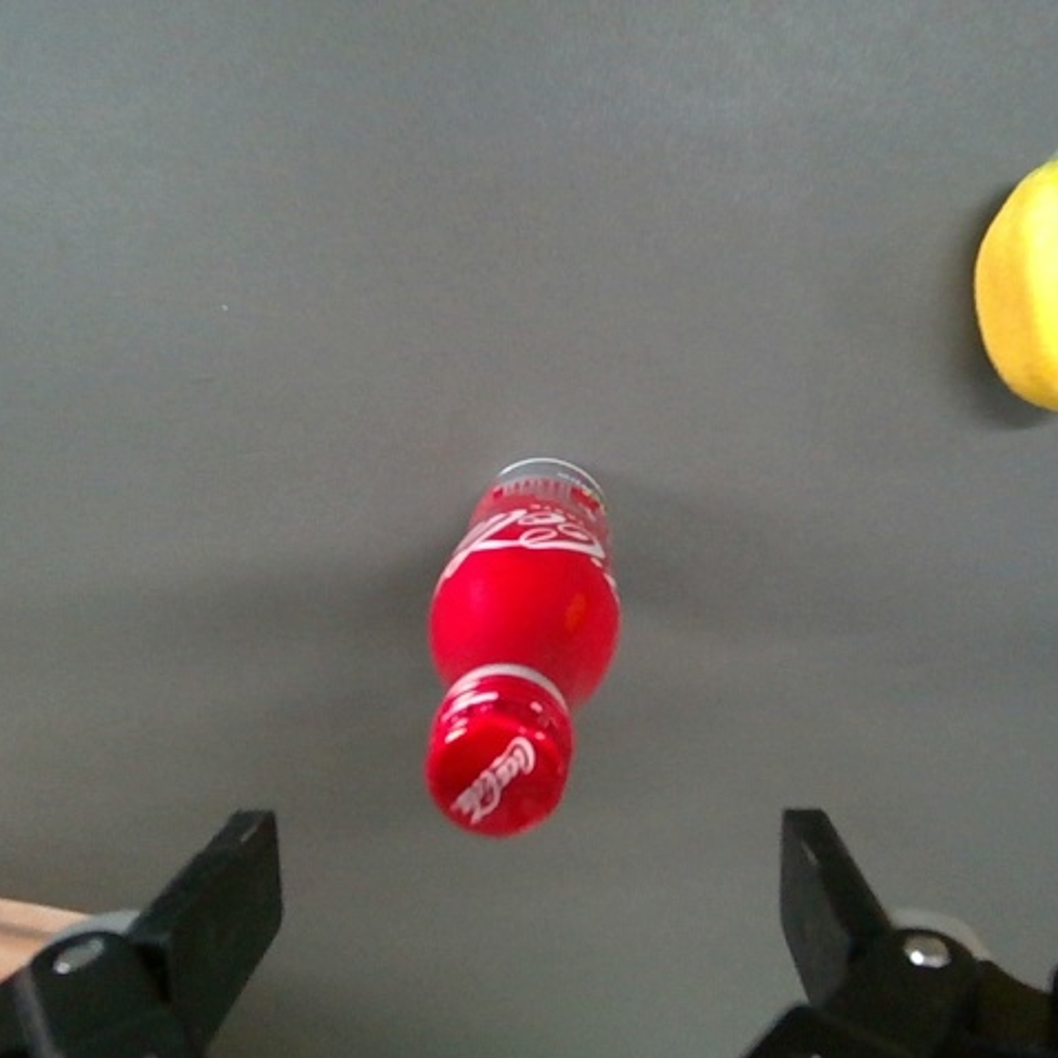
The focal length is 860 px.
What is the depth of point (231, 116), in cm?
28.9
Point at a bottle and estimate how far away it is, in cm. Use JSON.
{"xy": [523, 625], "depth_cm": 17.8}
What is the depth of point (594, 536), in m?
0.243
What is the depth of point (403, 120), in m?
0.290
